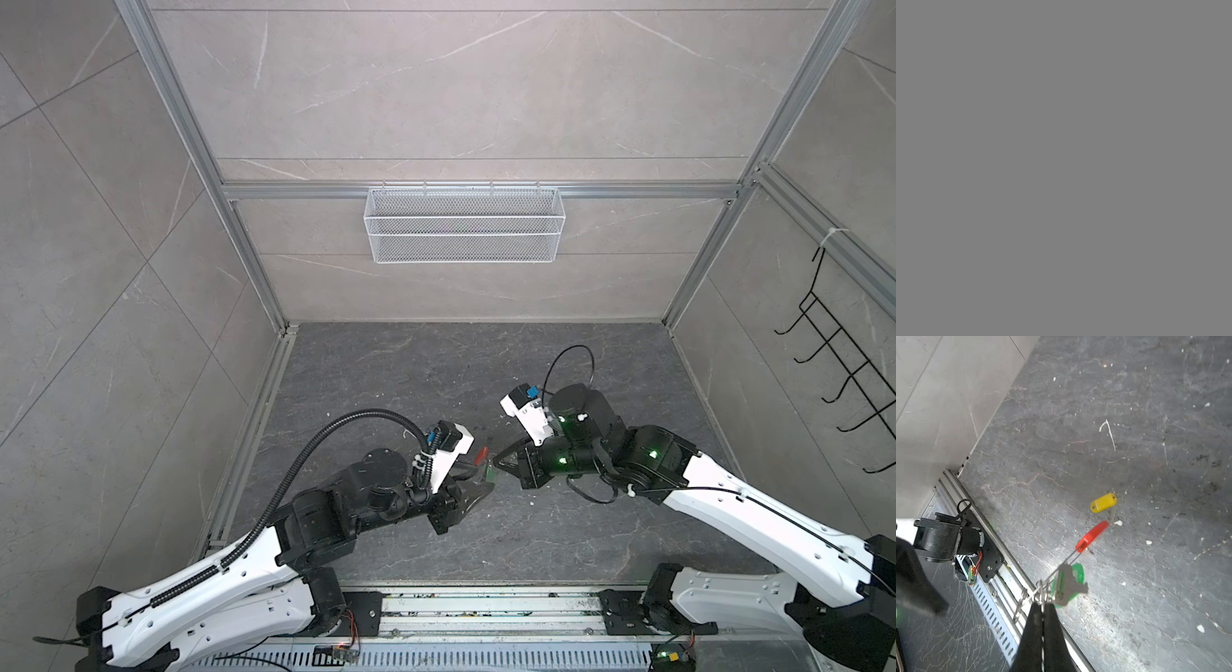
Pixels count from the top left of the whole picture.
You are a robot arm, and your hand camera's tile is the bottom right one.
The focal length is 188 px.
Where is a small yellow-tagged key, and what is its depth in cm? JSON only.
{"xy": [1102, 502], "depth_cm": 33.8}
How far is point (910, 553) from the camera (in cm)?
13.2
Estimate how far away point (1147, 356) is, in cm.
36.3
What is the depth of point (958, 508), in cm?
51.6
